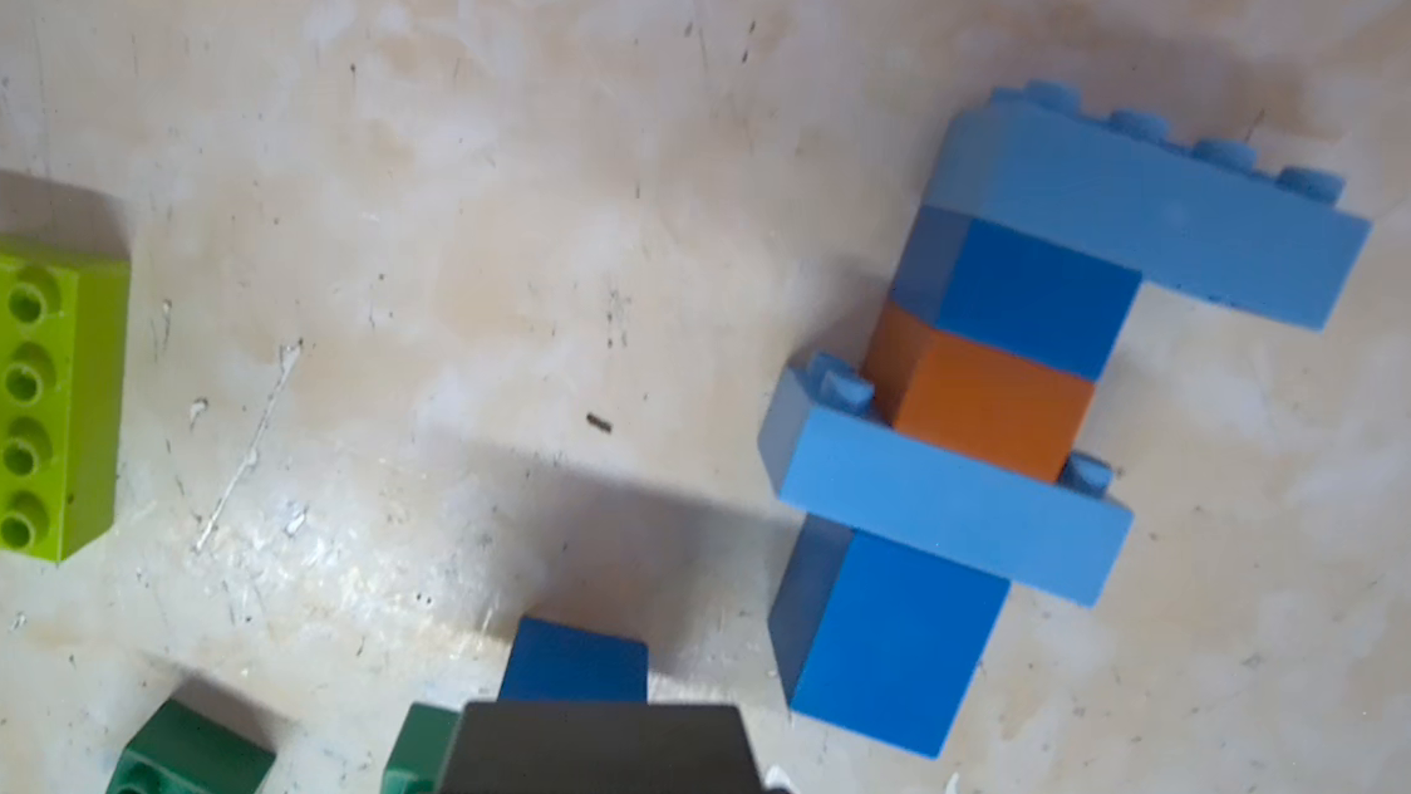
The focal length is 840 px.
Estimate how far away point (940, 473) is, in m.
0.16
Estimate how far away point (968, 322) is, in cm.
15.3
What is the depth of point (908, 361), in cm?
16.0
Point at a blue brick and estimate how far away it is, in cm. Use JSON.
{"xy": [883, 617], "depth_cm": 16.5}
